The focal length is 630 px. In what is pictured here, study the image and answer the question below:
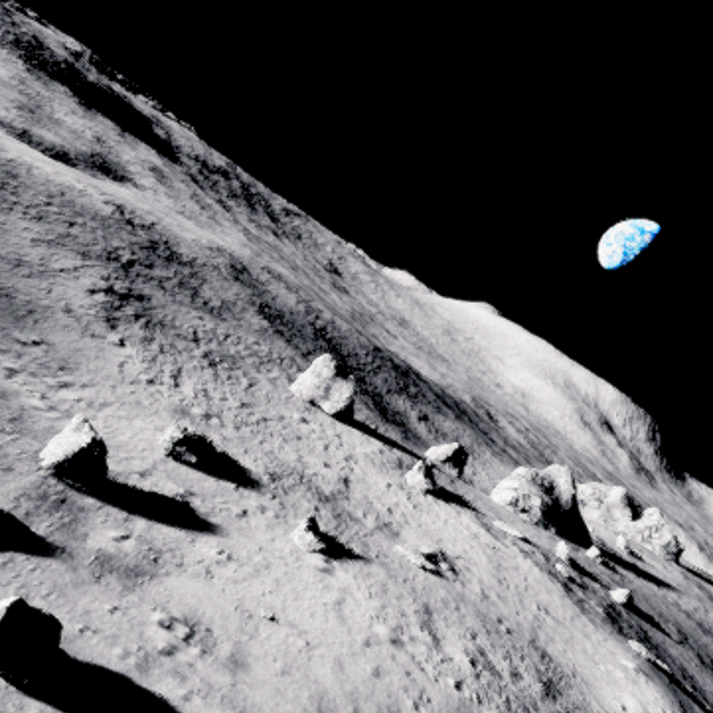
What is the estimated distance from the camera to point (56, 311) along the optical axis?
137 ft

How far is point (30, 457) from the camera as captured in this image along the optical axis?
21.4m

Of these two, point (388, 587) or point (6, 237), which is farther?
point (6, 237)

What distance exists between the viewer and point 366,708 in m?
15.1

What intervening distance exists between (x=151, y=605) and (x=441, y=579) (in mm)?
18301

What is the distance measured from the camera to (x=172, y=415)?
37.0m

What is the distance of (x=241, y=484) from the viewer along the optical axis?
29.8 m

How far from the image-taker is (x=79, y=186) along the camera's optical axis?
77727 mm

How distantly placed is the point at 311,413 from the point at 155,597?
38.6 meters

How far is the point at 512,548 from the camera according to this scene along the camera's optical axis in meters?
43.5

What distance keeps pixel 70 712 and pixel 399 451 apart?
49.7 meters

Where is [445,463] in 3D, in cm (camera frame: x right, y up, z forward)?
(969, -1217, 6968)

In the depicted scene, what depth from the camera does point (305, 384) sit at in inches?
2262

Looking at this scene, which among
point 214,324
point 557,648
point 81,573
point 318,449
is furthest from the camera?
point 214,324

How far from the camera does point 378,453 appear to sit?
52.4m

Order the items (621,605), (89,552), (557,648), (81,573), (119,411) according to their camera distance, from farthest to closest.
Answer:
1. (621,605)
2. (119,411)
3. (557,648)
4. (89,552)
5. (81,573)

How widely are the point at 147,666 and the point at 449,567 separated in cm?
2187

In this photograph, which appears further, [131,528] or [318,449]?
[318,449]

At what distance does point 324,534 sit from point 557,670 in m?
11.5

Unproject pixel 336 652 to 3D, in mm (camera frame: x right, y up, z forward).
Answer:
(-571, -8651, 17467)

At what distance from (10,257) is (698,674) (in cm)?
5745

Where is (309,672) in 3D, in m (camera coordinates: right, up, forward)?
(-1.22, -8.23, 15.48)

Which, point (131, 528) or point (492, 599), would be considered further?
point (492, 599)
